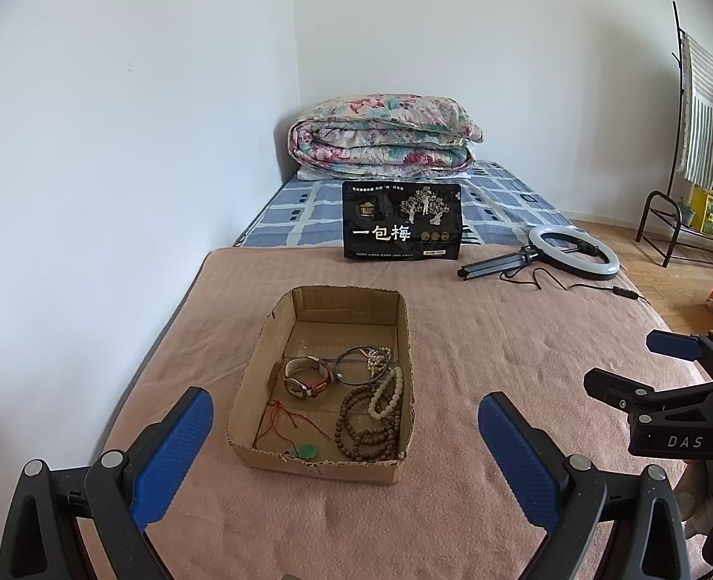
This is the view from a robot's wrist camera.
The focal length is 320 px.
Please report the distance between the lens and the spot at pixel column 423, row 515. I need it in inches.
9.9 in
Less than 30 in from the camera: is that where the watch @ column 308, row 377 is? (Y/N)
Y
The folded tripod @ column 498, row 265 or the spot at pixel column 513, row 394: which one is farther away from the camera?
the folded tripod @ column 498, row 265
depth of the black snack bag @ column 402, row 221
I need it in inches.
24.0 in
Of the two, the green pendant @ column 308, row 450 and the open cardboard box @ column 258, row 379, which is closest to the camera?
the green pendant
